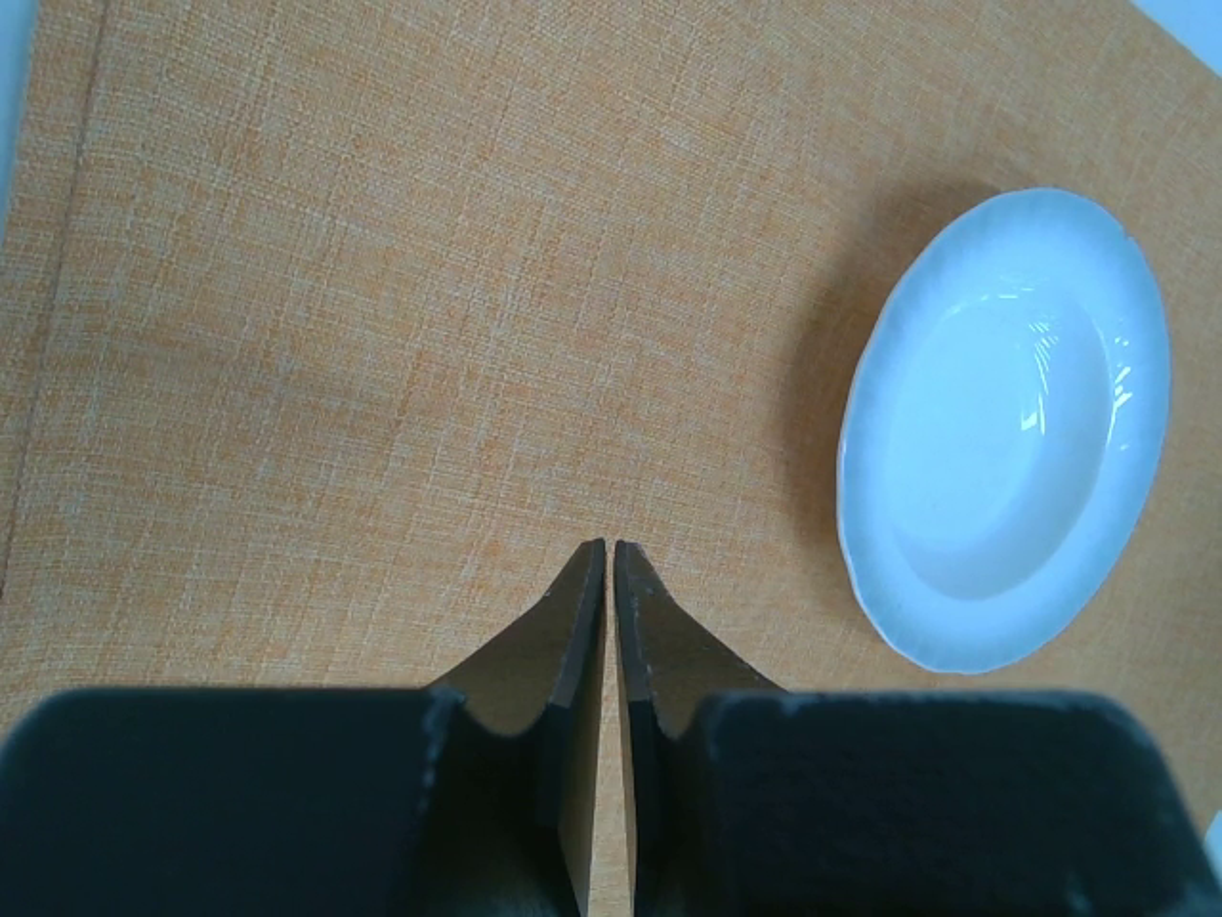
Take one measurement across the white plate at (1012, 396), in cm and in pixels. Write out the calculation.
Physical span ≈ 19.8 cm
Edges: (943, 670), (1063, 192)
Apparent span = √((1063 − 943)² + (670 − 192)²) = 493 px
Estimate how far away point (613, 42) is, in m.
0.23
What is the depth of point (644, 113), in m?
0.24
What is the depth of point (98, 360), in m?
0.18
